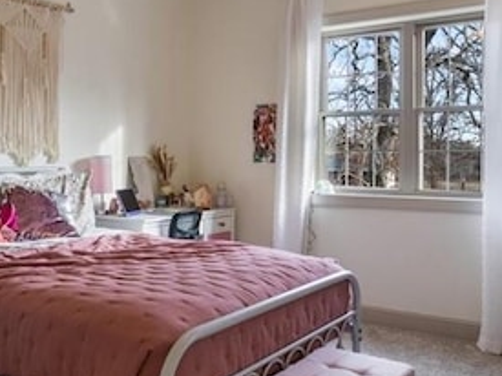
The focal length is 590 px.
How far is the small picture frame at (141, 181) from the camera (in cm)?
460.2
